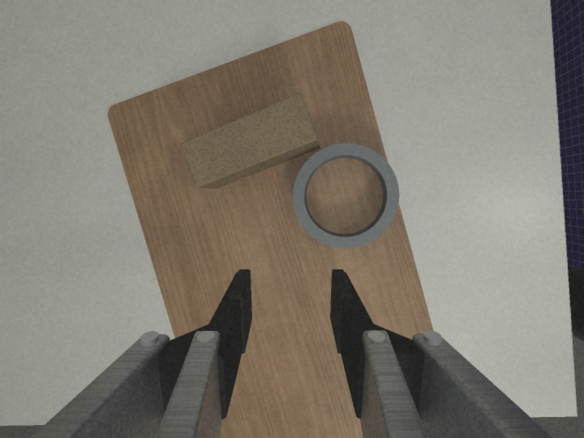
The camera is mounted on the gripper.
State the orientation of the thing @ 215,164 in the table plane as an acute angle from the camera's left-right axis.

~20°

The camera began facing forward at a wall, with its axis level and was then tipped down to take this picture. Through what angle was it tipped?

~81°

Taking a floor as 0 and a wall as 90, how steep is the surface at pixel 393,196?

~0°

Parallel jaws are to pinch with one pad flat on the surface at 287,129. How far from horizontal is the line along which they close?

~90°

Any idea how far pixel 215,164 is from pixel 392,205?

~6 inches

